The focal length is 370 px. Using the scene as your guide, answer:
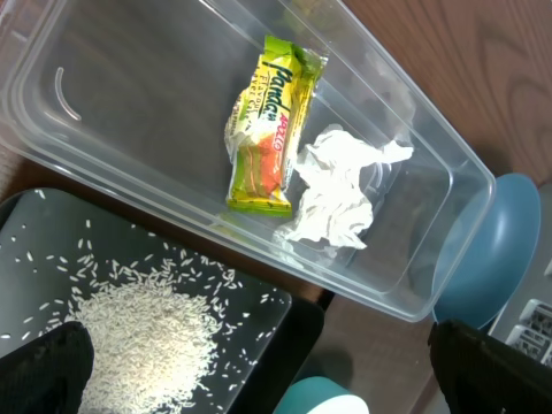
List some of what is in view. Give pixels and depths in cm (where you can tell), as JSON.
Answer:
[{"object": "clear tub", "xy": [117, 104]}, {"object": "crumpled tissue", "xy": [339, 189], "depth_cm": 30.5}, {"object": "snack wrapper", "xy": [267, 127], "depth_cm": 25.1}, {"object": "rice", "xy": [146, 338], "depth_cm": 29.3}]

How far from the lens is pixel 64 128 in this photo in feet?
0.735

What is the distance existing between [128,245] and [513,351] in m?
0.245

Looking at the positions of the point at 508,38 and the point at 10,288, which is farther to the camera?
the point at 508,38

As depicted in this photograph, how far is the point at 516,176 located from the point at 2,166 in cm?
48.6

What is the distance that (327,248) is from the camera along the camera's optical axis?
14.32 inches

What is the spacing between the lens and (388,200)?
14.57 inches

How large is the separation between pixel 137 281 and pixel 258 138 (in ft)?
0.458

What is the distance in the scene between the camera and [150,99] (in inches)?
9.76

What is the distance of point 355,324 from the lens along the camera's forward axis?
0.429 meters

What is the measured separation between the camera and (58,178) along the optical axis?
0.232 m

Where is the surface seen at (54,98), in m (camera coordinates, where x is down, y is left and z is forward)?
(-0.065, 0.133, 0.217)

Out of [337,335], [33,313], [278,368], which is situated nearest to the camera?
[33,313]

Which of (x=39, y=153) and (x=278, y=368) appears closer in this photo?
(x=39, y=153)

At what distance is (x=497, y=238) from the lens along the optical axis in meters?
0.511

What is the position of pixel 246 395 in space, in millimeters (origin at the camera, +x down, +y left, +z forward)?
(185, 29, 365)

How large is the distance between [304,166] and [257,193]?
54 mm

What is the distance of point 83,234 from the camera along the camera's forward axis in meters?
0.247
